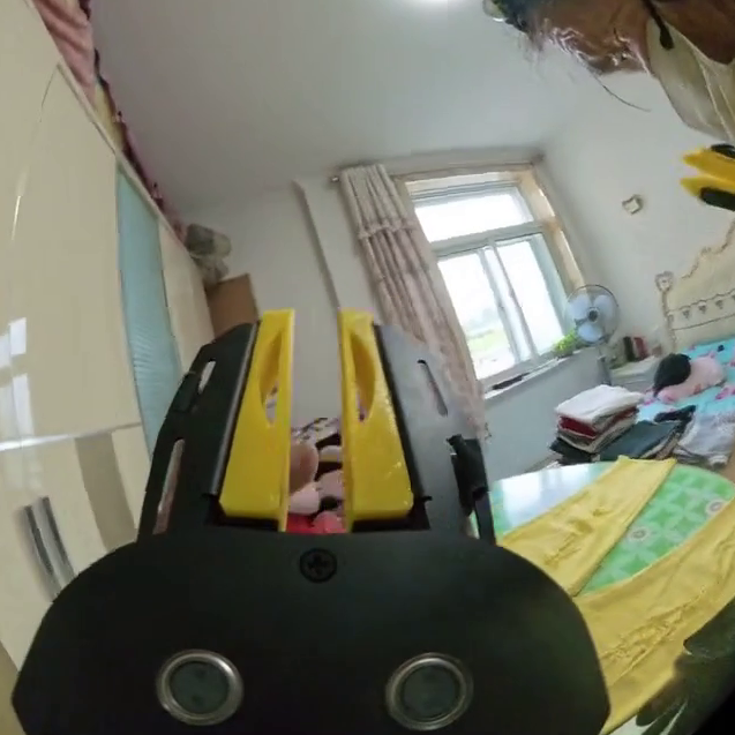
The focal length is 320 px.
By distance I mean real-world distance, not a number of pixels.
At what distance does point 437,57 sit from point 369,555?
2.631m

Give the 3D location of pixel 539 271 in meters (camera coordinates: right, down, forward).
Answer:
(1.982, -0.994, 3.346)

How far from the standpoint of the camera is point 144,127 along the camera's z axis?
1.376m

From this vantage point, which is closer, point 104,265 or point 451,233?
point 104,265

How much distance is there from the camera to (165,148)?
163.8cm

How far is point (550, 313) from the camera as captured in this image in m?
3.308

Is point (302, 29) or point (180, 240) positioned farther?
point (180, 240)

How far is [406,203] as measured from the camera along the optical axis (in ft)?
8.658

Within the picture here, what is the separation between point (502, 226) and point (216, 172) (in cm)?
292.8

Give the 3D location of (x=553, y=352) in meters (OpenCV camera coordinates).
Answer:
(1.873, -0.094, 3.034)

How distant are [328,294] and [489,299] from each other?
1716mm

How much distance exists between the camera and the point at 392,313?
248.2cm

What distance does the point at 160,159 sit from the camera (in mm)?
1729

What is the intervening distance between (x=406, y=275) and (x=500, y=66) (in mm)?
1866

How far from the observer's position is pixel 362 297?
2.592 meters

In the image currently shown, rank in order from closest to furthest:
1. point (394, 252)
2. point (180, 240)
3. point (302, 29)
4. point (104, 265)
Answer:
point (104, 265), point (302, 29), point (180, 240), point (394, 252)

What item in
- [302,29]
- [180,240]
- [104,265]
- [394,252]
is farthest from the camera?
[394,252]

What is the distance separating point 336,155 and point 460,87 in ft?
3.969

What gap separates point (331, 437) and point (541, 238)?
322.3 centimetres

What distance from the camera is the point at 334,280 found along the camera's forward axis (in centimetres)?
257.3

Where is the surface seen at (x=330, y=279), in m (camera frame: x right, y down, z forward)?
(-0.295, -0.717, 2.591)

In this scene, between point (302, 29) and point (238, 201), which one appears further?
point (238, 201)

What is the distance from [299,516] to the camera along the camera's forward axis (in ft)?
4.629
